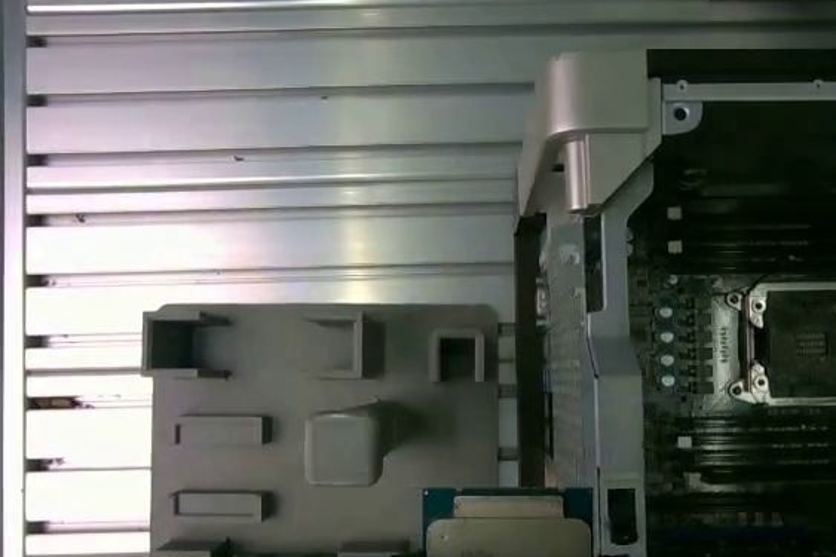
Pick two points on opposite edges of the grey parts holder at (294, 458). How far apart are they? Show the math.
Actual span ~ 21.7 cm
Edges: (152, 471), (497, 464)
Span in the image = sqrt((497 - 152)**2 + (471 - 464)**2) = 345 px
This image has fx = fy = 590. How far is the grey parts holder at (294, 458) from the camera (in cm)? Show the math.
Distance = focal length * actual span / span in the image = 590 * 21.7 / 345 = 37.1 cm
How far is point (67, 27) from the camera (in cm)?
38.4
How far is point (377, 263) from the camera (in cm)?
37.9
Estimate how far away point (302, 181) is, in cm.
38.1
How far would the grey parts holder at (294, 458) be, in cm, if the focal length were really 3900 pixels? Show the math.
Distance = focal length * actual span / span in the image = 3900 * 21.7 / 345 = 245.3 cm
